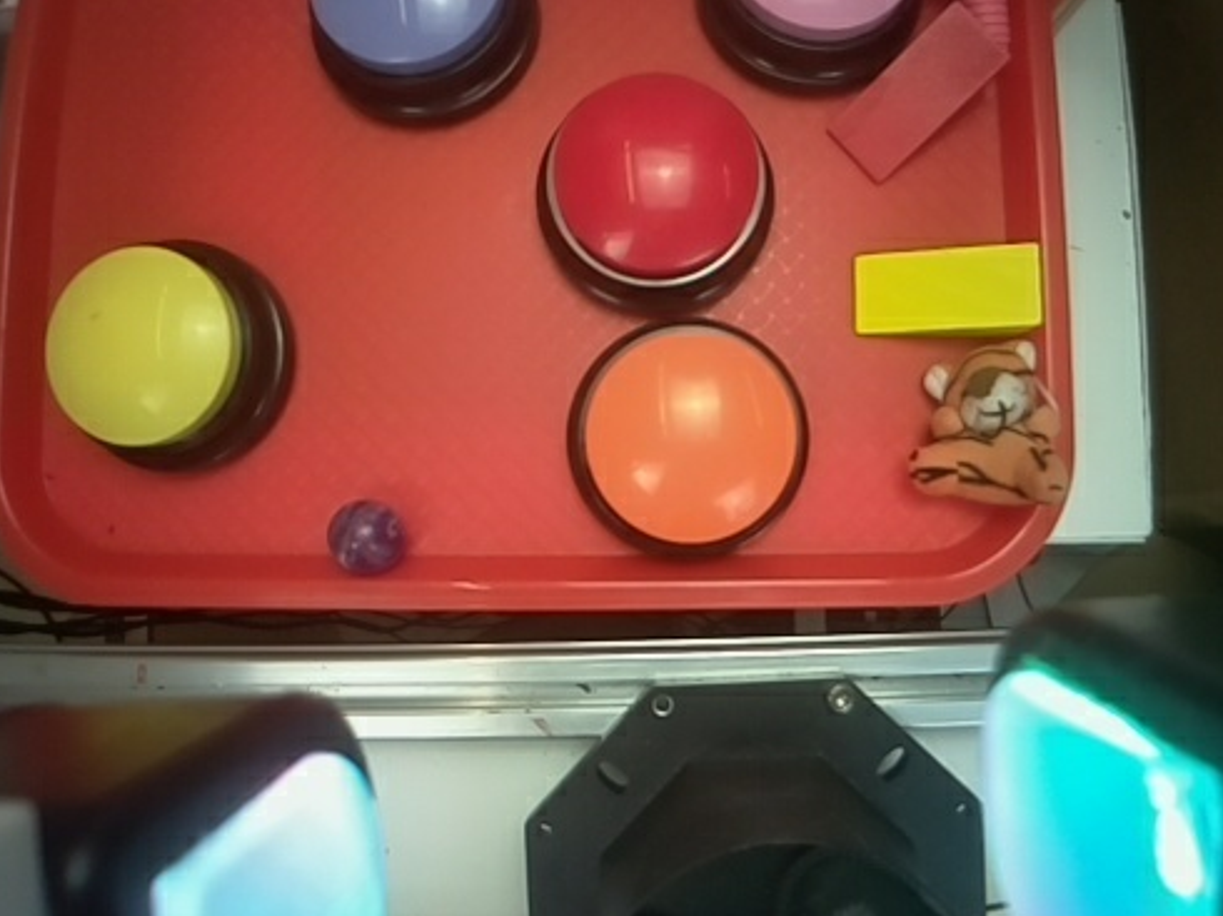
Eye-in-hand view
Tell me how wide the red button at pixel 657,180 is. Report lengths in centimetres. 8.1 centimetres.
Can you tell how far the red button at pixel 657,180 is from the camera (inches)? 11.3 inches.
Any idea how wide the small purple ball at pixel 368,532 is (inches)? 1.0 inches.
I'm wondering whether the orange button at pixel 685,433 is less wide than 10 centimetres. Yes.
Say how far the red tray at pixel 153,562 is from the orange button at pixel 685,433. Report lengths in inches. 8.2 inches.
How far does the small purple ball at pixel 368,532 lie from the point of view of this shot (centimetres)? 28.8 centimetres.
